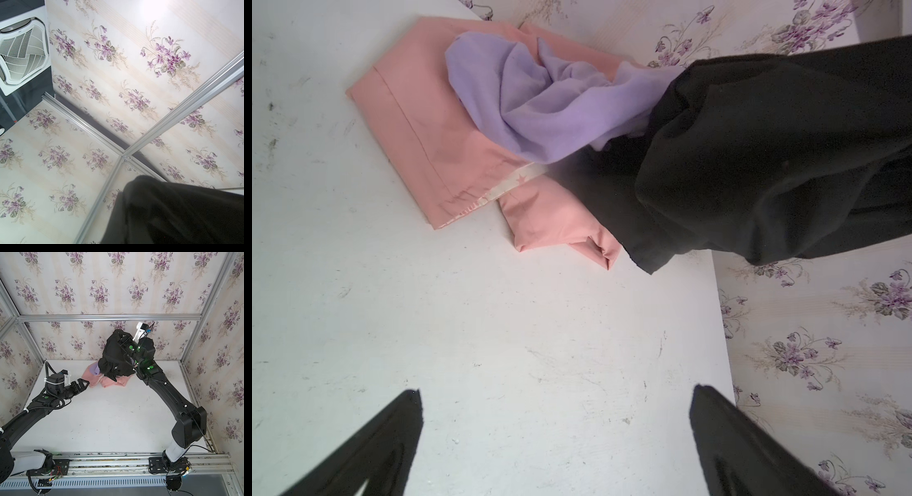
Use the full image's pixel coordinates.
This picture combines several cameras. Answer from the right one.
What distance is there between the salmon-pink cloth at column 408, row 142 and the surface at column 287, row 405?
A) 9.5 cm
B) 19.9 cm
B)
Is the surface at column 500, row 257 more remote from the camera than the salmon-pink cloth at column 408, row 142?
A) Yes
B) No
A)
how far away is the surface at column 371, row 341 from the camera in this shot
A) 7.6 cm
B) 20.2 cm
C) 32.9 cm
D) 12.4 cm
B)
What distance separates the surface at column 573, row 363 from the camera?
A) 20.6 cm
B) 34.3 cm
B)
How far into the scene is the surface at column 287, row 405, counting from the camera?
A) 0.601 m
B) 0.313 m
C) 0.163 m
C)
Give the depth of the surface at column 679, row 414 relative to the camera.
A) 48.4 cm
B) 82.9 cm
A)
